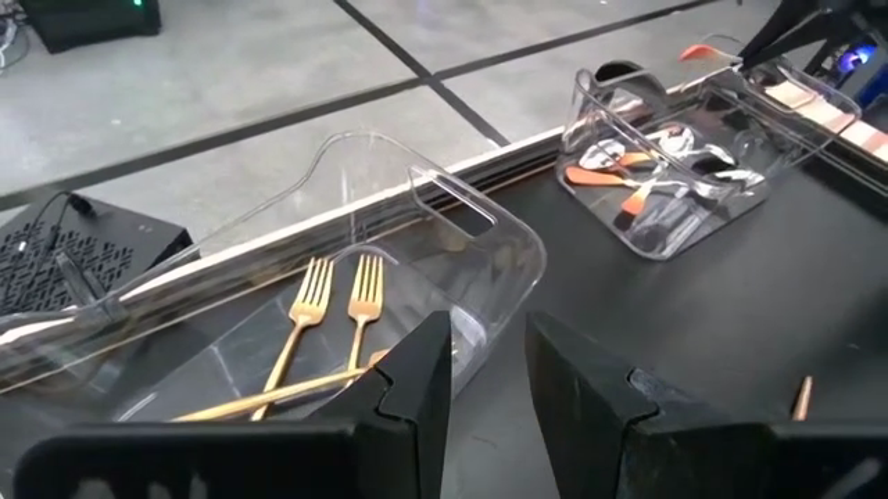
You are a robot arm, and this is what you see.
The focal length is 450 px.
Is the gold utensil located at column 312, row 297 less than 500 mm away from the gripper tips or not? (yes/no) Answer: yes
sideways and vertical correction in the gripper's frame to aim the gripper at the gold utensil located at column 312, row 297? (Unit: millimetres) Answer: left 113, down 91
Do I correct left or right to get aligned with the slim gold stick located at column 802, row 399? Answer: right
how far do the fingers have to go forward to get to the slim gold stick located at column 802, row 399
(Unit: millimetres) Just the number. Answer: 182
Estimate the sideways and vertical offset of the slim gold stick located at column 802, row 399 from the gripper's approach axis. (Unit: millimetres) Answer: right 256, down 163
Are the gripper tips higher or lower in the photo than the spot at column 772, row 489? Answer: higher
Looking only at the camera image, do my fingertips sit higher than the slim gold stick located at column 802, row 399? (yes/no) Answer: yes
